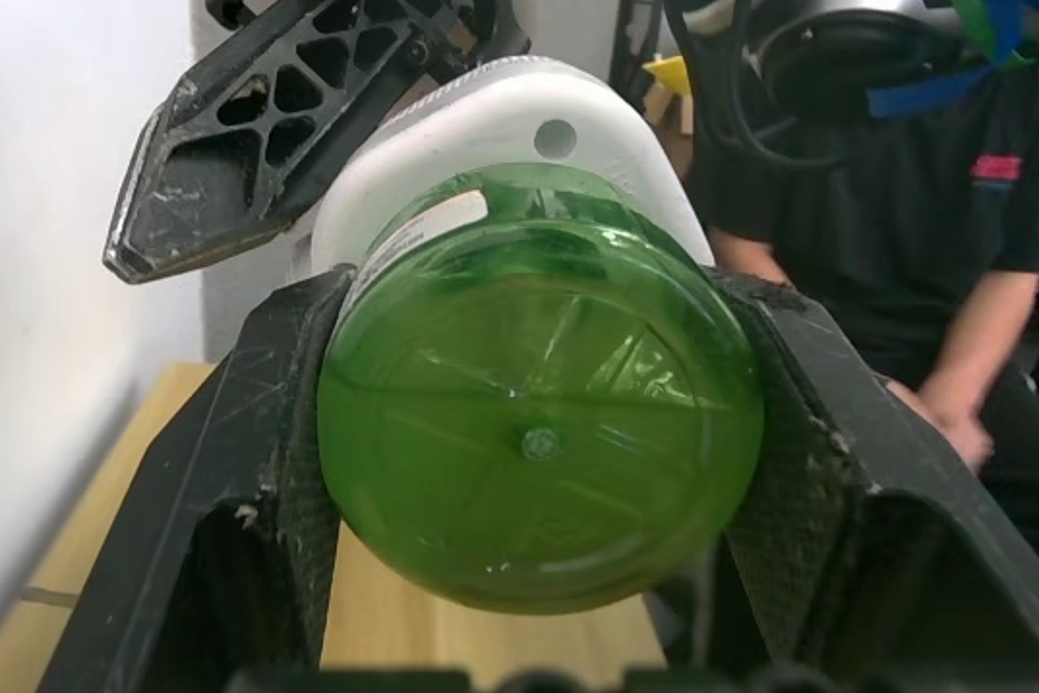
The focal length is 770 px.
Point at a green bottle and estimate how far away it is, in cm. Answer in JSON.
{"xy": [542, 415], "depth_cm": 6.8}
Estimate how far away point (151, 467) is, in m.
0.063
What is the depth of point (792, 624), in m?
0.067
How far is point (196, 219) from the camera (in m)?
0.102
